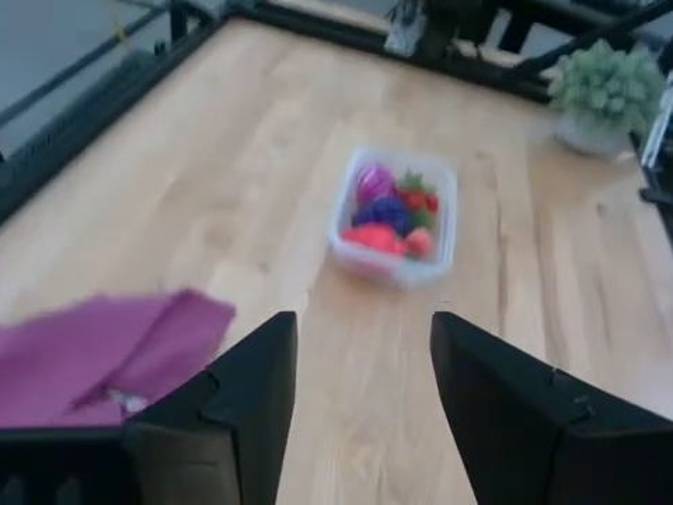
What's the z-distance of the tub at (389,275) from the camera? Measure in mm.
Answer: Looks like 441 millimetres.
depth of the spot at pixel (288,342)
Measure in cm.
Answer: Around 9 centimetres.
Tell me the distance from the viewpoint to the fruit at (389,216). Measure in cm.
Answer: Estimated at 47 centimetres.
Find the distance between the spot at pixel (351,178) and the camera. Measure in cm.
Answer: Maybe 50 centimetres.
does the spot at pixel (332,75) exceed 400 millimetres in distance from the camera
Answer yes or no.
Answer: yes
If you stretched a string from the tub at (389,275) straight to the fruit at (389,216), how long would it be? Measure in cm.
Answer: I get 6 centimetres.
